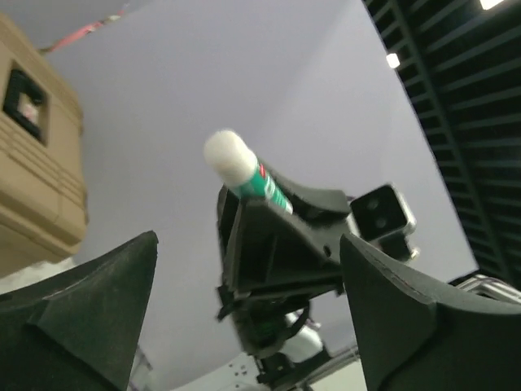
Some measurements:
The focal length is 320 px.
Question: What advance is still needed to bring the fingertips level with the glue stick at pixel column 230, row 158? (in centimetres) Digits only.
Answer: 1.8

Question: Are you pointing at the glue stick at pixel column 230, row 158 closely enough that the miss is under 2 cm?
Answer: No

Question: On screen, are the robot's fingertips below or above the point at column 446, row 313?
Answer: Above

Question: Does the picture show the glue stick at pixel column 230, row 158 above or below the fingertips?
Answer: Above

